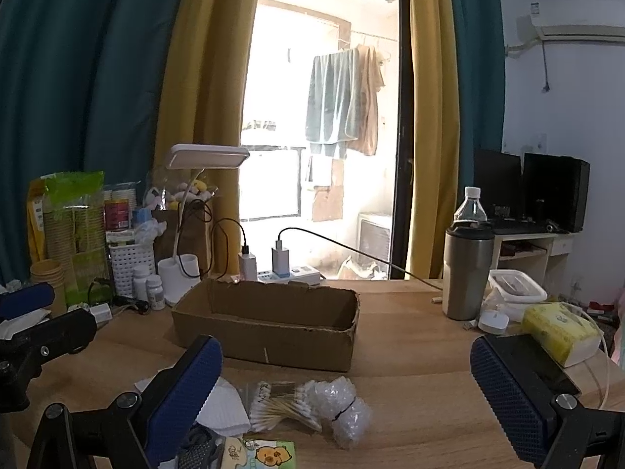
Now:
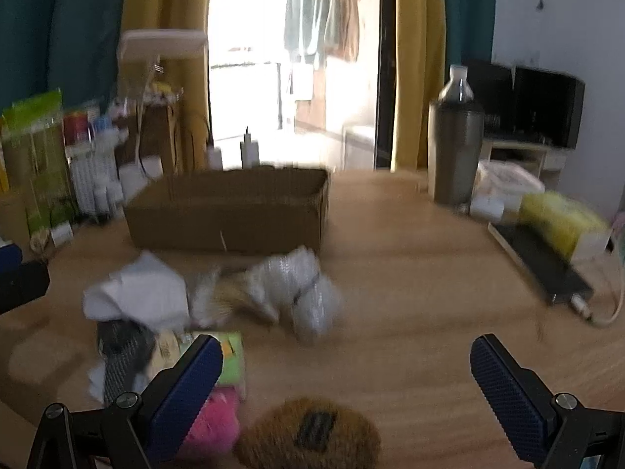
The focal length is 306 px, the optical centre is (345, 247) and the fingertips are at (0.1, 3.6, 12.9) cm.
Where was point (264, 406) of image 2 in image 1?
out of view
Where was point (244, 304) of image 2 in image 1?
[292, 417]
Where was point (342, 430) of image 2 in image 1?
out of view
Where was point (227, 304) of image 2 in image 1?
[277, 415]
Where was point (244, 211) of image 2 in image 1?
[288, 335]
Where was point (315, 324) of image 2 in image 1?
[351, 434]
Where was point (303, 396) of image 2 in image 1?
out of view
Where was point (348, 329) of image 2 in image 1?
[376, 437]
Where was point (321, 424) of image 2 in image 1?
out of view
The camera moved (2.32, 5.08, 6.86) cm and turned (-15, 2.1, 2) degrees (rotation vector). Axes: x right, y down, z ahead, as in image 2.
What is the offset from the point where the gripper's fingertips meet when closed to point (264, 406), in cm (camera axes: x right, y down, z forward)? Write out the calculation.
Same point in image 1: out of view, so can't triangulate
Depth by eye ≈ 17.6 cm
Right of the camera ≈ -5.3 cm
Down from the camera ≈ 10.4 cm
Offset = (right, down, depth) - fingertips = (-5.3, 10.4, 17.6) - (0.1, 3.6, 12.9) = (-5.4, 6.8, 4.7) cm
Between the fingers? no
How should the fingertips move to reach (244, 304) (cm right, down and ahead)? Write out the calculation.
Same point in image 1: (292, 417)
Lens distortion: noticeable, but triangulation still works here
Corrected for the turn = (292, 417) rotated by (15, -2.1, -2) degrees = (290, 326)
Parallax in x = 290 - 244 = 46 px
Pixels from centre = 290 - 345 = -55 px
Depth = (focal length * move right - pixels from centre * move ahead) / parallax = (306 * 2.32 - (-55) * 6.86) / 46 = (709.92 - (-377.3)) / 46 = 1087.22 / 46 = 23.6 cm
Right of the camera ≈ -8.3 cm
Down from the camera ≈ 4.7 cm
Offset = (right, down, depth) - fingertips = (-8.3, 4.7, 23.6) - (0.1, 3.6, 12.9) = (-8.4, 1.1, 10.7) cm
Between the fingers? no
